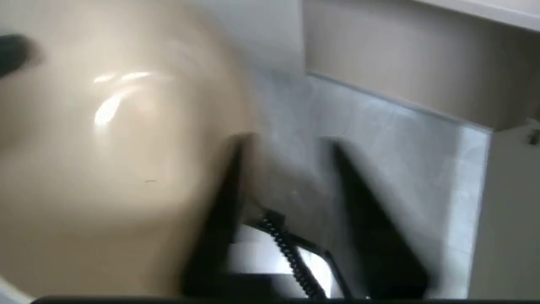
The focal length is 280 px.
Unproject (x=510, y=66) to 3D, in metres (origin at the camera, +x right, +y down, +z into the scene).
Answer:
(0.436, -0.154, 0.494)

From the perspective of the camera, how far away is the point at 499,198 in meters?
0.433

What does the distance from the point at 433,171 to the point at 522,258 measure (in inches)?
11.11

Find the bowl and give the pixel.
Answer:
(110, 152)

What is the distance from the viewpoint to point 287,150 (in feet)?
2.272

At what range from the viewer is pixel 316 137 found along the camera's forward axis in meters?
0.682

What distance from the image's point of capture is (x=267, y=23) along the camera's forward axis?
407 millimetres

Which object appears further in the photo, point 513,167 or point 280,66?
point 280,66

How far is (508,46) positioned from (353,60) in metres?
0.271

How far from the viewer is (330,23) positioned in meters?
0.556

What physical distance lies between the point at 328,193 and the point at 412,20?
0.405 metres

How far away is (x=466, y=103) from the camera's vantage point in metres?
0.509

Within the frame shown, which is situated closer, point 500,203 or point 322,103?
point 500,203

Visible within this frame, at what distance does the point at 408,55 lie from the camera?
0.530 m

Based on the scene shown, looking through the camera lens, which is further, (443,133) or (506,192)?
(443,133)

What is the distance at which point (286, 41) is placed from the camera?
1.466ft

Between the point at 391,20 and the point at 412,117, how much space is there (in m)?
0.229

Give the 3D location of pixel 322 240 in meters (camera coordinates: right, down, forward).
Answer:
(0.129, 0.213, 0.662)
